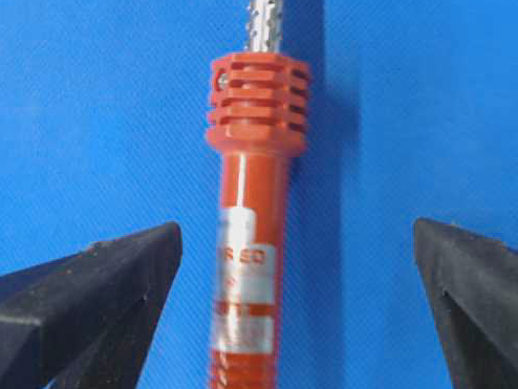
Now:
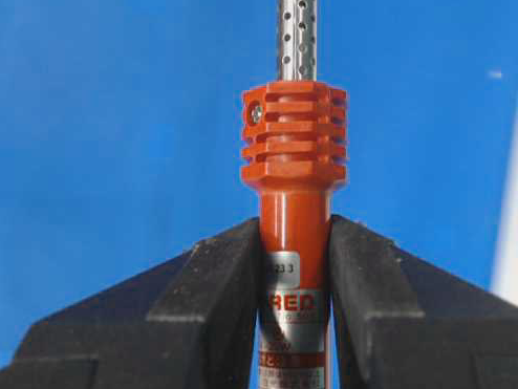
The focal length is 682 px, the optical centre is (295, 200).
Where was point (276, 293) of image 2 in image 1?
moved
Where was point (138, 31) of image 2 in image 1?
[93, 35]
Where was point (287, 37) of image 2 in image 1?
moved
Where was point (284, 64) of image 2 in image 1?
moved
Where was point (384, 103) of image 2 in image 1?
[492, 106]
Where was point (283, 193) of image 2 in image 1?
moved
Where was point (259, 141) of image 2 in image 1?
moved
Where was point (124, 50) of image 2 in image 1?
[73, 66]
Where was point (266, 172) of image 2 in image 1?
moved
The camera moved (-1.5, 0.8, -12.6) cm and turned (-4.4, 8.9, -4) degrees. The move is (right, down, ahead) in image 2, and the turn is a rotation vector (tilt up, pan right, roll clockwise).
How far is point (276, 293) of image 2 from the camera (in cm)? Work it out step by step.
In image 1: it moved, so can't triangulate
Depth ~ 14.8 cm
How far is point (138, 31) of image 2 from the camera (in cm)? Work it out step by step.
In image 1: (93, 35)
Lens distortion: small
Corrected for the turn = (93, 35) rotated by (4.4, -8.9, 4) degrees = (-20, -53)
Parallax in x = -20 - 138 = -158 px
Pixels from centre = -20 - 295 = -315 px
Depth = (focal length * move right - pixels from centre * move ahead) / parallax = (682 * (-1.5) - (-315) * (-12.6)) / (-158) = (-1023 - 3969) / (-158) = -4992 / (-158) = 31.6 cm
